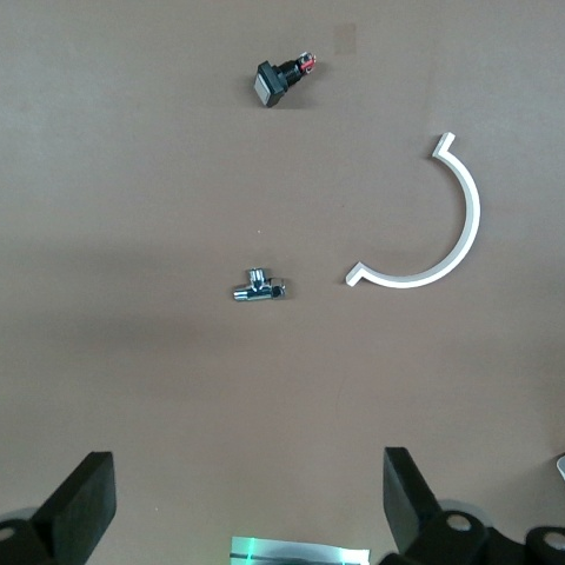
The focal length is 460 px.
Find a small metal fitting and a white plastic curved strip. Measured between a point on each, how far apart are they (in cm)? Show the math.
Small metal fitting: at (265, 288), depth ≈ 52.8 cm
White plastic curved strip: at (450, 261), depth ≈ 50.7 cm
Gap across the image ≈ 20.8 cm
Depth gap = 52.8 − 50.7 = 2.1 cm
Straight-line distance = √(gap across the image² + depth gap²) = √(20.8² + 2.1²) = 20.9 cm
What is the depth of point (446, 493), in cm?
59.6
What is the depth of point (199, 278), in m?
0.545
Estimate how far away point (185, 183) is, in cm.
51.9
